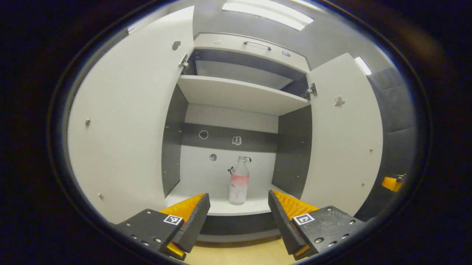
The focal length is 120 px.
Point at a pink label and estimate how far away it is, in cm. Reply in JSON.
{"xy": [239, 181], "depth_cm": 36.9}
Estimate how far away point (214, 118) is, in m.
0.584
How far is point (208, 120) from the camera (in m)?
0.578
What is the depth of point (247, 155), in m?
0.620
